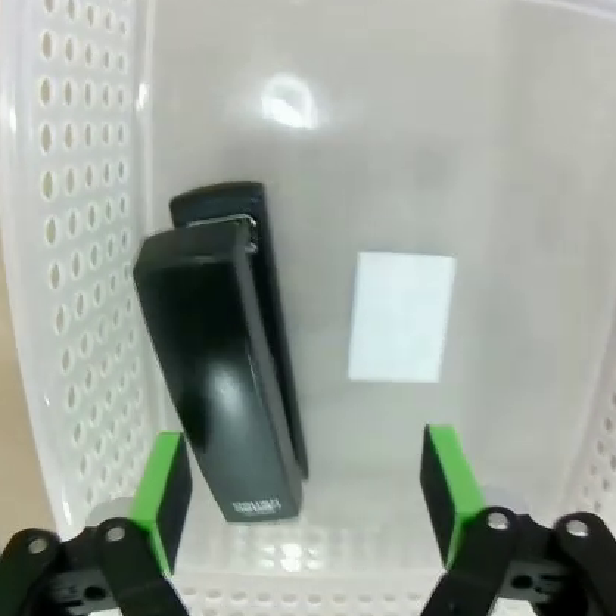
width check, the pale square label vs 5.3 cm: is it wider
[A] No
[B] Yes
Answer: A
